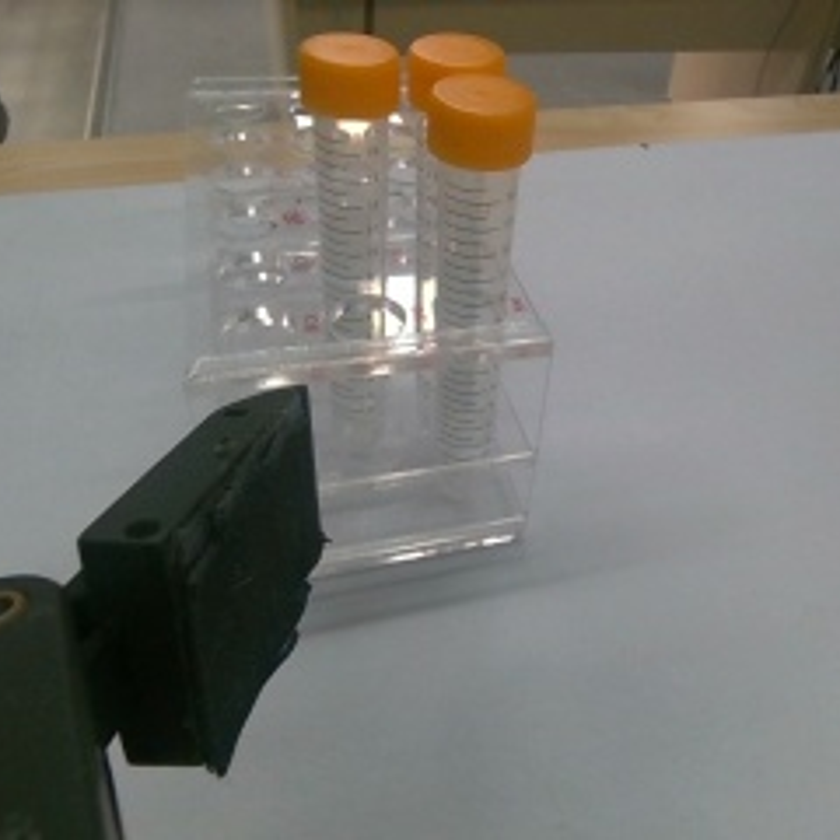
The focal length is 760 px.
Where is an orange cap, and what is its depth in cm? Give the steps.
Position in the image: (344, 61)
Opposite edges: (302, 75), (397, 75)
Size in the image = 397 - 302 = 95 px
Physical size ≈ 1.9 cm
Depth = focal length * physical size / size in the image = 760 * 1.9 / 95 = 15.2 cm
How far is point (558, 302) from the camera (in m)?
0.31
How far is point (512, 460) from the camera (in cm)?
19.7
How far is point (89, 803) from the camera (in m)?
0.04
